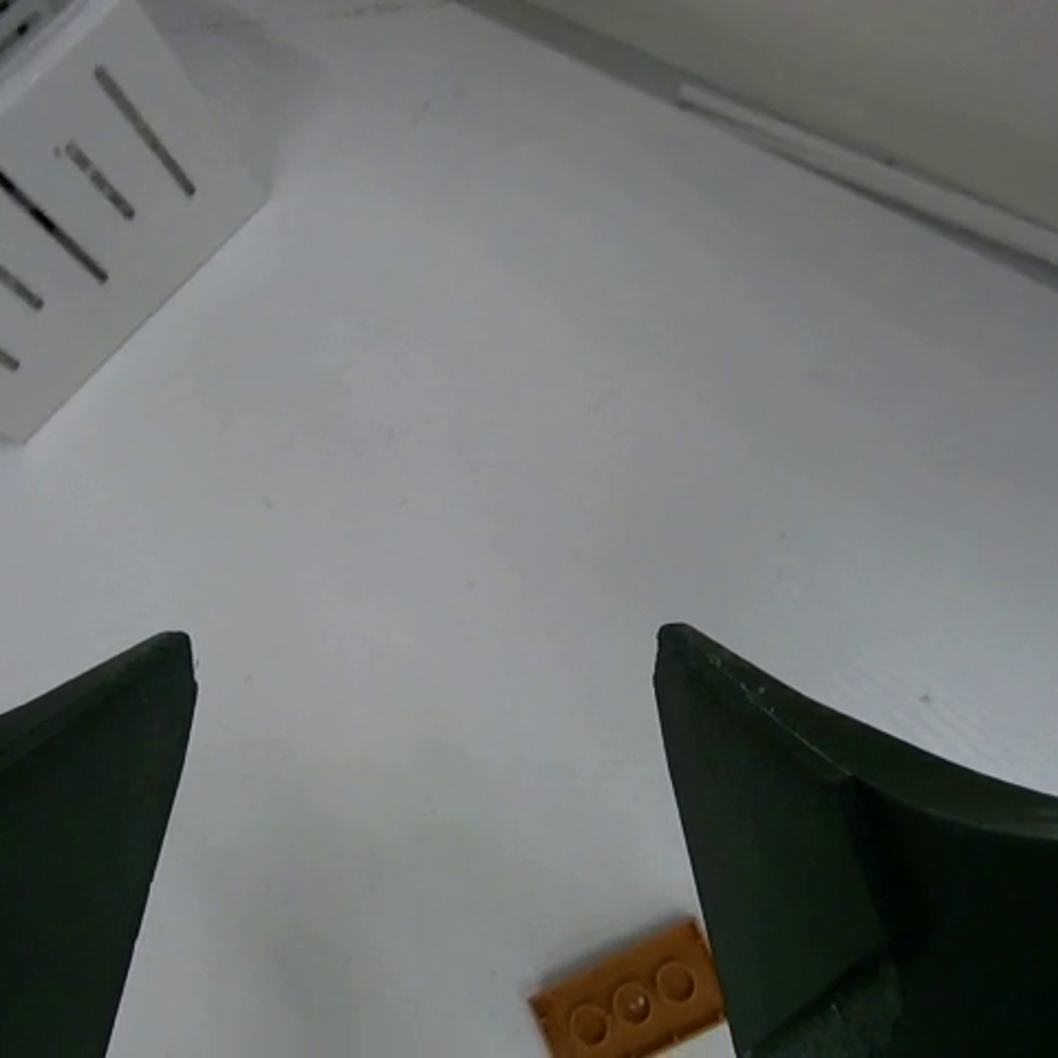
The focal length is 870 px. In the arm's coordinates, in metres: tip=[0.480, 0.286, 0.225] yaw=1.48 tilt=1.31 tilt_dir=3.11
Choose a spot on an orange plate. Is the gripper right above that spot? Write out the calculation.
Orange plate: at (653, 997)
Going straight down, the gripper lands at: (569, 797)
Gap right in the picture ≈ 0.024 m
Gap up in the picture ≈ -0.066 m
Picture right, in the arm's axes = (cos(yaw), sin(yaw)) = (cos(1.48), sin(1.48)) = (0.091, 0.996)
Picture up, in the arm's axes = (-sin(yaw), cos(yaw)) = (-0.996, 0.091)
Move = gap right * picture right + gap up * picture up = 0.024 * (0.091, 0.996) + (-0.066) * (-0.996, 0.091) = (0.068, 0.018) m
Target = tip + move = (0.480, 0.286) + (0.068, 0.018) = (0.548, 0.304) m
Length of the move = sqrt(0.068^2 + 0.018^2) = 0.070 m
Lined up (within 0.02 m)? 0.070 >= 0.02, so no
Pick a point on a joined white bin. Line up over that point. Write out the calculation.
Joined white bin: at (12, 177)
Going straight down, the gripper lands at: (569, 797)
Gap right in the picture ≈ -0.206 m
Gap up in the picture ≈ 0.249 m
Picture right, in the arm's axes = (cos(yaw), sin(yaw)) = (cos(1.48), sin(1.48)) = (0.091, 0.996)
Picture up, in the arm's axes = (-sin(yaw), cos(yaw)) = (-0.996, 0.091)
Move = gap right * picture right + gap up * picture up = -0.206 * (0.091, 0.996) + 0.249 * (-0.996, 0.091) = (-0.267, -0.183) m
Target = tip + move = (0.480, 0.286) + (-0.267, -0.183) = (0.213, 0.103) m
Length of the move = sqrt((-0.267)^2 + (-0.183)^2) = 0.324 m
Lined up before the move (within 0.02 m)? 0.324 >= 0.02, so no
